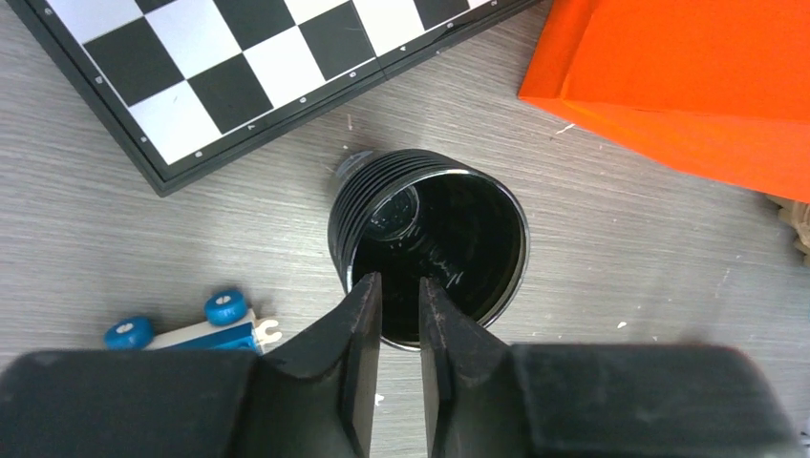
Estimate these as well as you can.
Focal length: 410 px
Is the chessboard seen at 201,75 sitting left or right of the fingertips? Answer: left
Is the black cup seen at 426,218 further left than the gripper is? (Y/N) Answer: N
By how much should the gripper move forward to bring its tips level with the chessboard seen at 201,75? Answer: 13.6 cm
